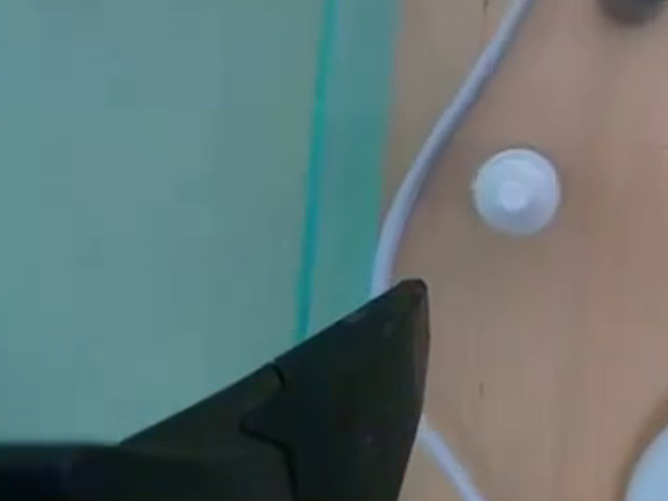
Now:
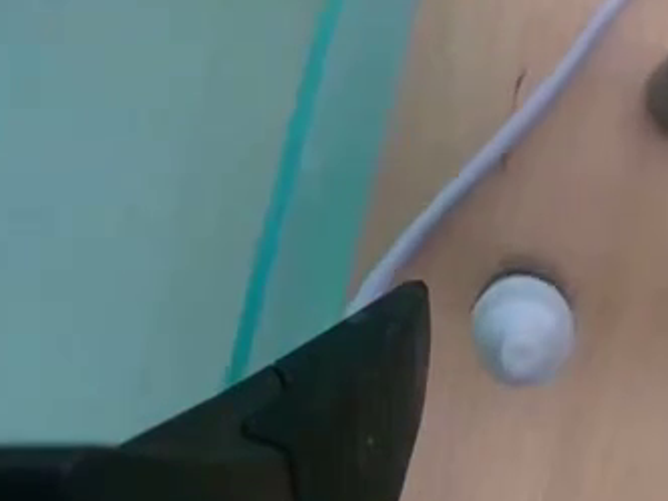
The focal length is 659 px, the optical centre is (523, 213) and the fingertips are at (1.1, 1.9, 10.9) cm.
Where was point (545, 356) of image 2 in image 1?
[540, 207]
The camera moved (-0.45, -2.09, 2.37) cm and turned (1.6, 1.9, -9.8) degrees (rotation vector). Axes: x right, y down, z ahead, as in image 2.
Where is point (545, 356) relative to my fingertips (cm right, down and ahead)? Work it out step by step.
Same point in image 1: (540, 207)
Lens distortion: small
Without the rotation = (540, 207) rotated by (-1.6, -1.9, 9.8) degrees = (517, 226)
Shift in y = 226 - 356 = -130 px
Pixels from centre = 226 - 213 = 13 px
Depth = (focal length * move down - pixels from centre * move ahead) / shift = (659 * (-2.09) - 13 * 2.37) / (-130) = (-1377.31 - 30.81) / (-130) = -1408.12 / (-130) = 10.8 cm
Right of the camera = (x - centre x) * depth / focal length = (545 - 523) * 10.8 / 659 = 0.4 cm
Down from the camera = (y - centre y) * depth / focal length = (356 - 213) * 10.8 / 659 = 2.3 cm
Offset = (right, down, depth) - fingertips = (0.4, 2.3, 10.8) - (1.1, 1.9, 10.9) = (-0.7, 0.4, -0.1) cm
Between the fingers? yes
